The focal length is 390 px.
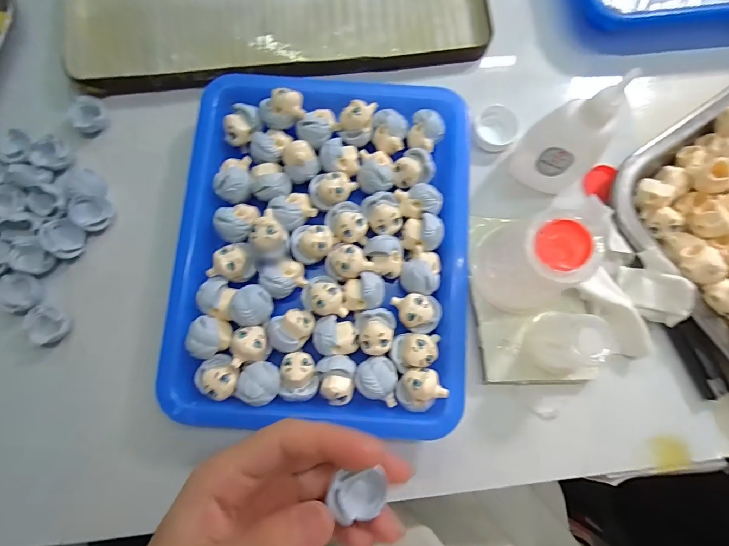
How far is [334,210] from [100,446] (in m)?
0.407

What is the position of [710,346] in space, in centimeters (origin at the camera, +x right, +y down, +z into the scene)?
(21.2, 4.5, 23.6)

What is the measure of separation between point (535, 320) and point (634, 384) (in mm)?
76

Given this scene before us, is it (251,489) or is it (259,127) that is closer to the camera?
(251,489)

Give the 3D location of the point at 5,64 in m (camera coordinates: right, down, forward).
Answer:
(-0.252, -0.147, 0.271)

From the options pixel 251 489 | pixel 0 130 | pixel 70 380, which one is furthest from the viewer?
pixel 70 380

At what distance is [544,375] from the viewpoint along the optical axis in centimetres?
23.4

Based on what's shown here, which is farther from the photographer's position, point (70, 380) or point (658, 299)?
point (70, 380)

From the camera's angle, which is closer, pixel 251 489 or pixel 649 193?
pixel 251 489

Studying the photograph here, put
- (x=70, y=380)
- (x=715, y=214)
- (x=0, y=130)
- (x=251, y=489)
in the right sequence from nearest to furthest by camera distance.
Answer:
(x=251, y=489), (x=715, y=214), (x=0, y=130), (x=70, y=380)

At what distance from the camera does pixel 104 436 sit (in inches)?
16.99

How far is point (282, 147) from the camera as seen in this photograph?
0.248 meters

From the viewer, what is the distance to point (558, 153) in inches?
9.08

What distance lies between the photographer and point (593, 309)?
24.2 cm

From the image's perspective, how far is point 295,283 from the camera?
0.237 m

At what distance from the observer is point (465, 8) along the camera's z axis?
285 millimetres

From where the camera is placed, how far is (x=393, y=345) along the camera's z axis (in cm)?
23.0

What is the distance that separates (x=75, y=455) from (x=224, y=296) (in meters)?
0.328

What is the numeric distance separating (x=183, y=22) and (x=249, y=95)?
0.094 m

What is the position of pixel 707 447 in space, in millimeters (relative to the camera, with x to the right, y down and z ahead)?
(212, 108, 238)

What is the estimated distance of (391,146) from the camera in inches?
9.98

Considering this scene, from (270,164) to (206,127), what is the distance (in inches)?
1.85

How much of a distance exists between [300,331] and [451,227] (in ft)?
0.370
